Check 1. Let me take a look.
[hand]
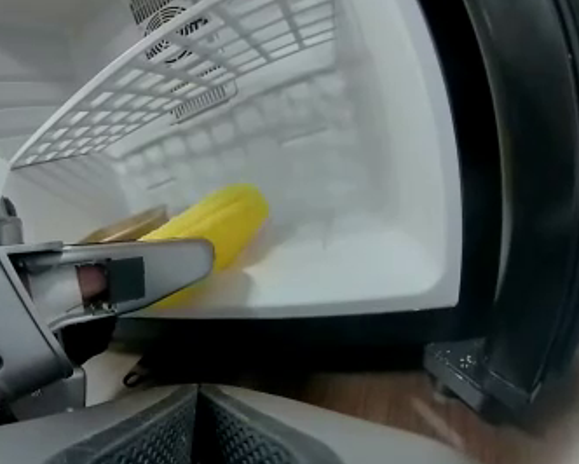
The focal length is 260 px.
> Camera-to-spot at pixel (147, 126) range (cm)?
33.0
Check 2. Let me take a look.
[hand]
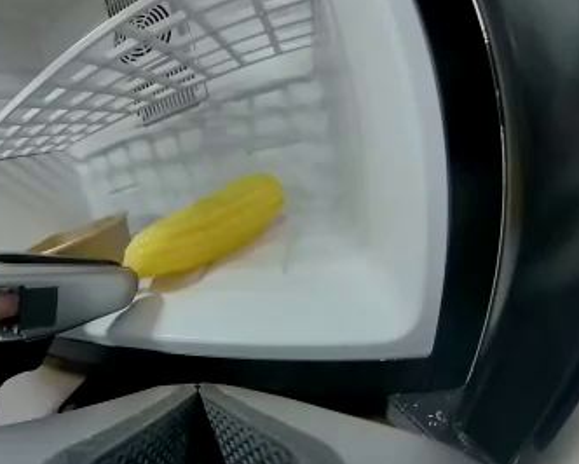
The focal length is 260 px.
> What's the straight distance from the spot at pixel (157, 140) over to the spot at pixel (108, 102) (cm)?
9.7
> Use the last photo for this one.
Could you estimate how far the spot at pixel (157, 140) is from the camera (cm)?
29.4
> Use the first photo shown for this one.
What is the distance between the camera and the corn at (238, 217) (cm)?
18.4
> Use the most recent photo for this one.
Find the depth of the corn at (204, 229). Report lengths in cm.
17.9
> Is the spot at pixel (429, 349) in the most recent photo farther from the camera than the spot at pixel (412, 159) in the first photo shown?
No
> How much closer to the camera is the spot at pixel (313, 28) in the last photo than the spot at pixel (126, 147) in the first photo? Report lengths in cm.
14.9
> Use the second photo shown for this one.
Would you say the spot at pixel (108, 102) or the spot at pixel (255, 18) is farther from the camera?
spot at pixel (108, 102)
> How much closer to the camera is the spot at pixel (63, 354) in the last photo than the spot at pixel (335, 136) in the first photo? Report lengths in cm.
16.1
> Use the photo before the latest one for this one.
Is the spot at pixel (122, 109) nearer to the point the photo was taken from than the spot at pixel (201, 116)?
Yes
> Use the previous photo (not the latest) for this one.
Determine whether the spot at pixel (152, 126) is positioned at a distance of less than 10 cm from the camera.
No
